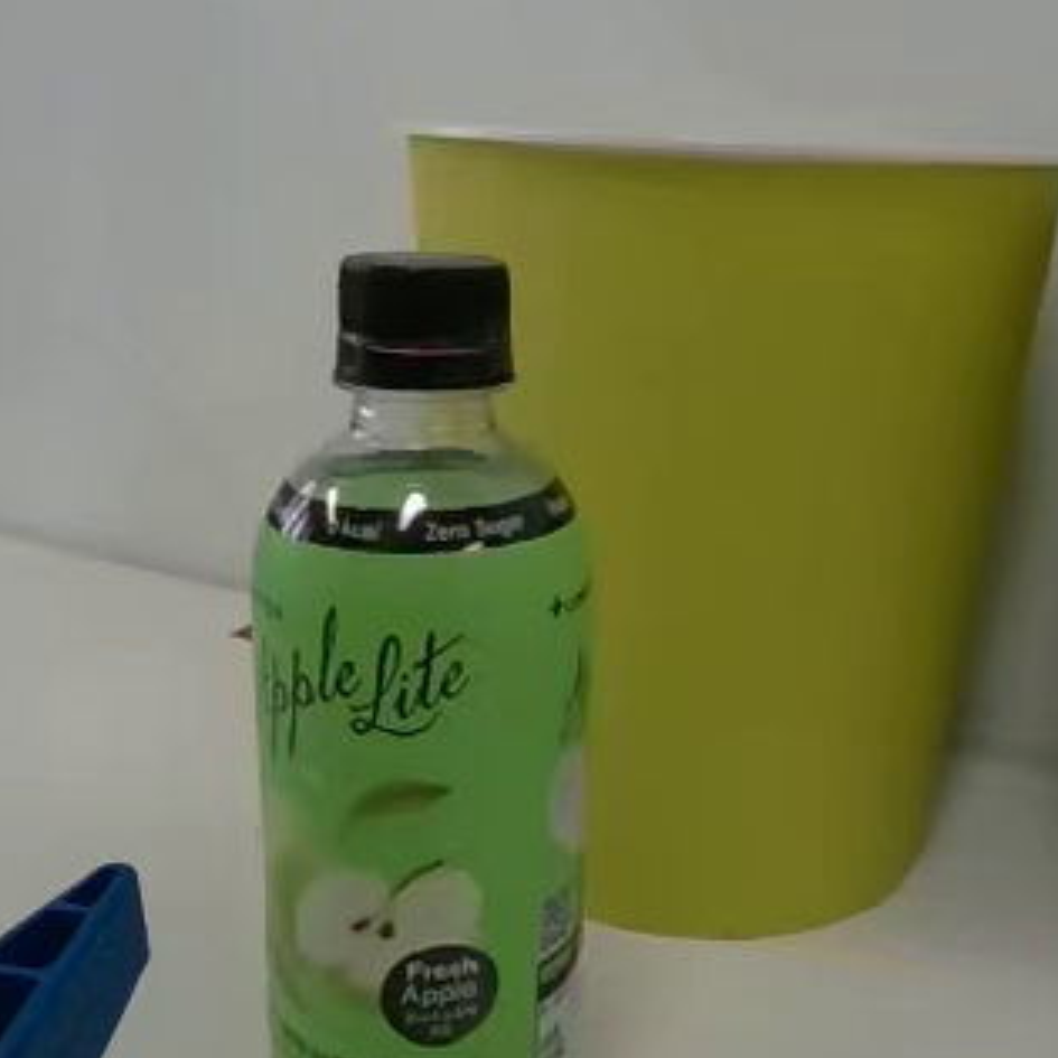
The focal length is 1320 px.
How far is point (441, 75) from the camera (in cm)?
54.6
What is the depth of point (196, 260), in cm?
63.0
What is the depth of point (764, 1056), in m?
0.34
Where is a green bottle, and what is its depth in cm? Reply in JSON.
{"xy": [418, 619], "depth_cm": 21.8}
